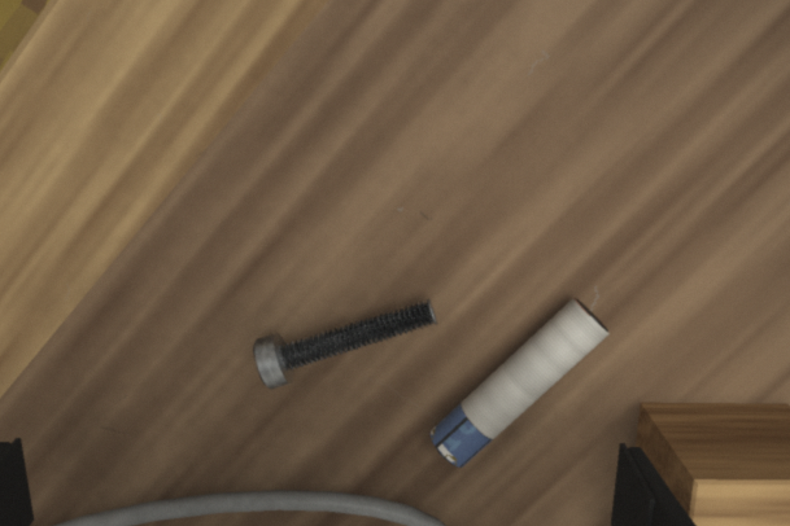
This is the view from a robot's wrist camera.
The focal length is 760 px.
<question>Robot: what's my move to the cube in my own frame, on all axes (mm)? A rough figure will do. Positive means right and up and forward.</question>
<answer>[80, -5, 5]</answer>
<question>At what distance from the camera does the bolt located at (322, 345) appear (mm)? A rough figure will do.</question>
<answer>159</answer>
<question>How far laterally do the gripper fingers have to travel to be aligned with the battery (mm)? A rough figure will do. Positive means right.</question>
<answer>39</answer>
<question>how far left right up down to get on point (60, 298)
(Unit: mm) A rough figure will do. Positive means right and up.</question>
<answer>[-60, 20]</answer>
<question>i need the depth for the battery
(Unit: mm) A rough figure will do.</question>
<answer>160</answer>
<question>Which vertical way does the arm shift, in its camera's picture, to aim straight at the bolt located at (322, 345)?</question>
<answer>up</answer>
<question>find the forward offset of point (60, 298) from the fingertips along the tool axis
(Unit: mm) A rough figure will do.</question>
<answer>40</answer>
